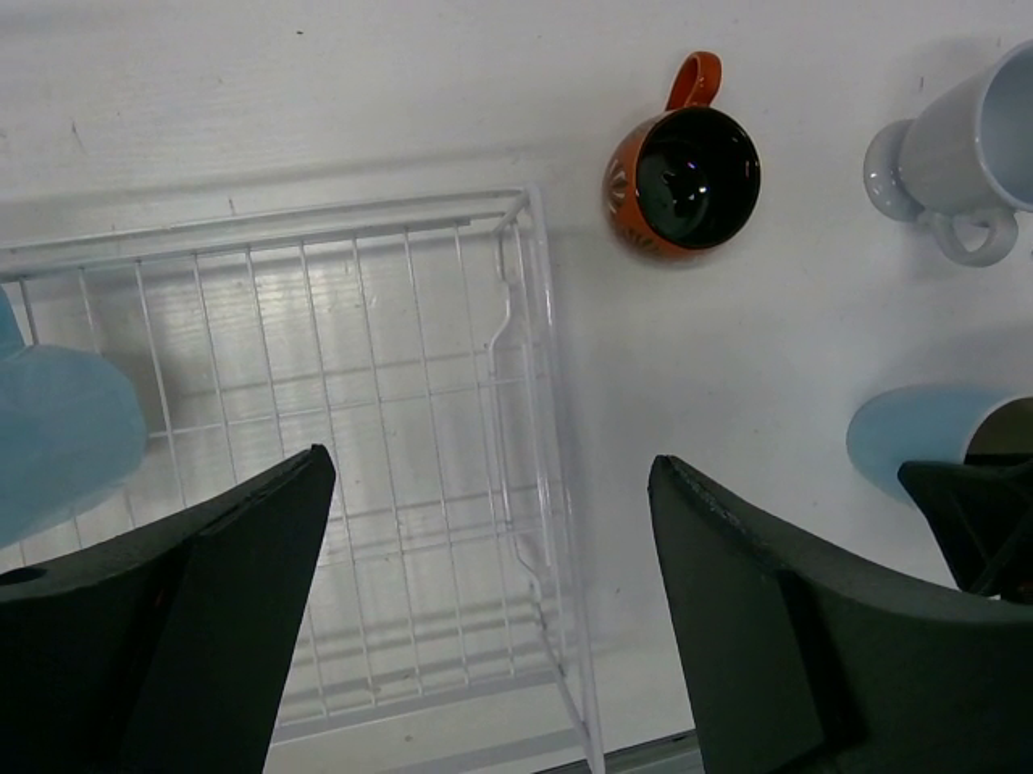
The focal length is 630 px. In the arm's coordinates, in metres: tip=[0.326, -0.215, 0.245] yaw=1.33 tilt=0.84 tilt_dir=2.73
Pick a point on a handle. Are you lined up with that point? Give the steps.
Handle: at (698, 81)
Where the gripper would land if lowered vertically: (434, 399)
Error right in the picture ≈ 0.134 m
Error up in the picture ≈ 0.172 m
Picture right, in the arm's axes = (cos(yaw), sin(yaw)) = (cos(1.33), sin(1.33)) = (0.238, 0.971)
Picture up, in the arm's axes = (-sin(yaw), cos(yaw)) = (-0.971, 0.238)
Move = error right * picture right + error up * picture up = 0.134 * (0.238, 0.971) + 0.172 * (-0.971, 0.238) = (-0.135, 0.171) m
Goal = tip + move = (0.326, -0.215) + (-0.135, 0.171) = (0.191, -0.044) m
Length of the move = sqrt((-0.135)^2 + 0.171^2) = 0.218 m
Lined up (within 0.02 m)? 0.218 >= 0.02, so no
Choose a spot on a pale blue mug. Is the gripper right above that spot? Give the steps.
Pale blue mug: at (73, 431)
Where the gripper would land if lowered vertically: (434, 399)
Error right in the picture ≈ -0.153 m
Error up in the picture ≈ -0.006 m
Picture right, in the arm's axes = (cos(yaw), sin(yaw)) = (cos(1.33), sin(1.33)) = (0.238, 0.971)
Picture up, in the arm's axes = (-sin(yaw), cos(yaw)) = (-0.971, 0.238)
Move = error right * picture right + error up * picture up = -0.153 * (0.238, 0.971) + (-0.006) * (-0.971, 0.238) = (-0.031, -0.150) m
Goal = tip + move = (0.326, -0.215) + (-0.031, -0.150) = (0.295, -0.365) m
Length of the move = sqrt((-0.031)^2 + (-0.150)^2) = 0.153 m
Lined up (within 0.02 m)? 0.153 >= 0.02, so no
